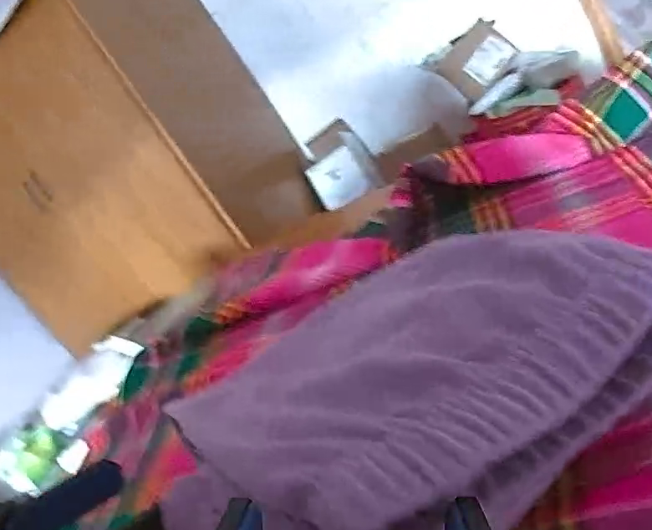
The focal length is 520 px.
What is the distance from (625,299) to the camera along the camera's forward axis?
0.13 meters

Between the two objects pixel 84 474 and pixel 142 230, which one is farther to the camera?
pixel 142 230

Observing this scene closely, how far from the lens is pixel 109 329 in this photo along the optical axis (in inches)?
56.53

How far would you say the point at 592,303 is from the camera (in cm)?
13.6

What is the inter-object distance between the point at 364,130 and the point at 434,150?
339mm

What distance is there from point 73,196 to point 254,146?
0.50m

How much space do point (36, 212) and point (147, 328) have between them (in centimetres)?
47.8

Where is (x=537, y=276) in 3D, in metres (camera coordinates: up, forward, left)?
(-0.002, 0.161, -0.069)

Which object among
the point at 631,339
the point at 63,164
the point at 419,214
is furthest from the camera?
the point at 63,164

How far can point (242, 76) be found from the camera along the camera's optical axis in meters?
1.49

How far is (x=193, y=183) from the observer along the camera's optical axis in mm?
1132

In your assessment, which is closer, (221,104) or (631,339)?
(631,339)

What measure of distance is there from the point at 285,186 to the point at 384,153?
30.6cm

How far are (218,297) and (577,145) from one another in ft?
1.36

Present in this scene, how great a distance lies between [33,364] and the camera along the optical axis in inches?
56.82

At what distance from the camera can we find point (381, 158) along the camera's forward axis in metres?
1.33

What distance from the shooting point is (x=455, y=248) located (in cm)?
22.5

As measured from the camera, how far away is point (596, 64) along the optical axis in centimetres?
124.8

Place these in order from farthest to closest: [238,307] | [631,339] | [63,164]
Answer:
1. [63,164]
2. [238,307]
3. [631,339]

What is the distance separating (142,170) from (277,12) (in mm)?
672

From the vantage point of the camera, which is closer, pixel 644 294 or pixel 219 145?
pixel 644 294

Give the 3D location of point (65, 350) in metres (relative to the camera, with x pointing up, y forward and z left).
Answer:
(-0.246, 1.557, 0.873)

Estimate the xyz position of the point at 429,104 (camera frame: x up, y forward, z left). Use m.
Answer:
(0.487, 1.465, -0.293)
